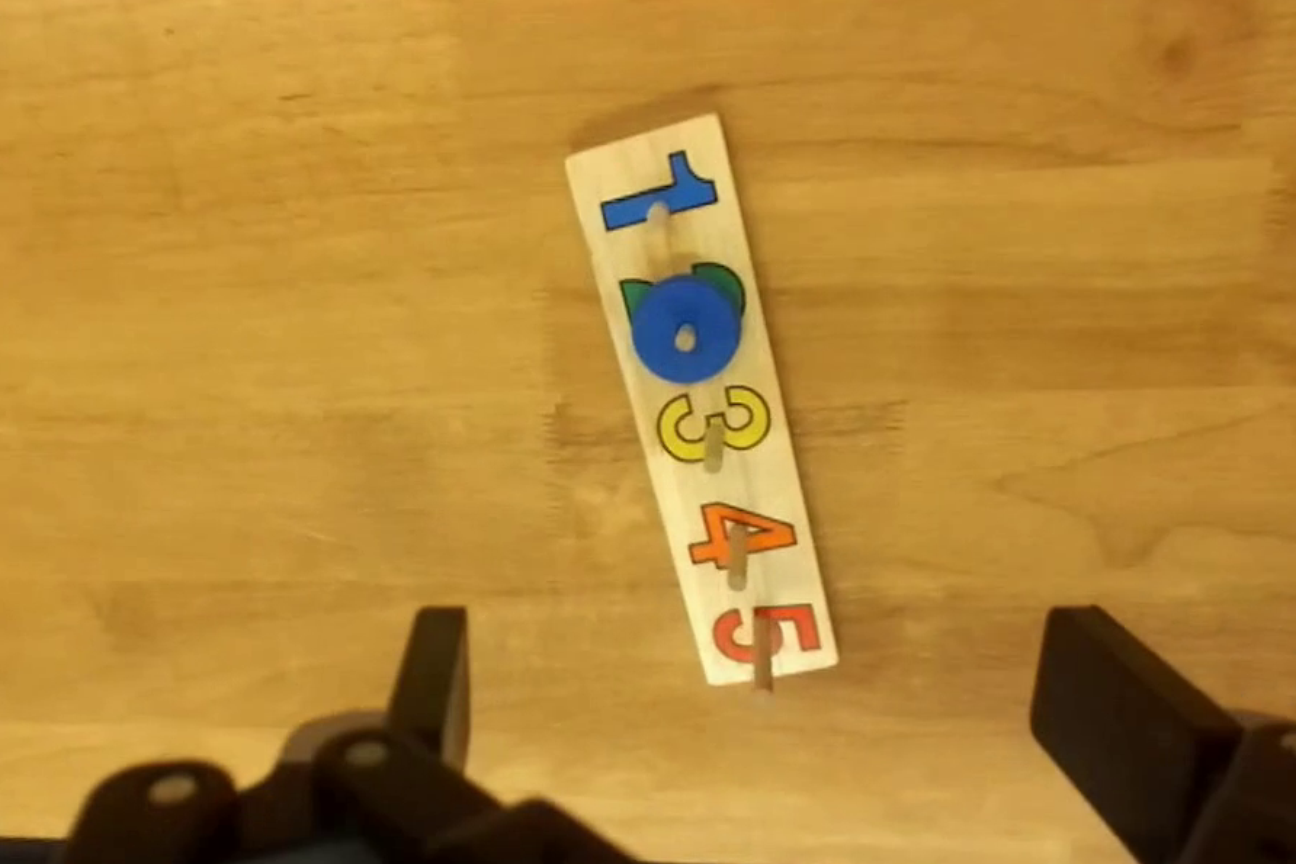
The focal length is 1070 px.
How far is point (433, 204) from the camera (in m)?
0.386
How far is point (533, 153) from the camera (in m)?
0.374
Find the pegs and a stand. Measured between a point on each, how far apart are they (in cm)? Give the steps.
Pegs: at (737, 556), depth: about 41.6 cm
Stand: at (756, 481), depth: about 40.6 cm
Gap across the image: about 3.0 cm
Depth gap = 41.6 - 40.6 = 1.0 cm
Distance = sqrt(gap across the image^2 + depth gap^2) = sqrt(3.0^2 + 1.0^2) = 3.2 cm
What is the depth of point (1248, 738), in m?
0.118
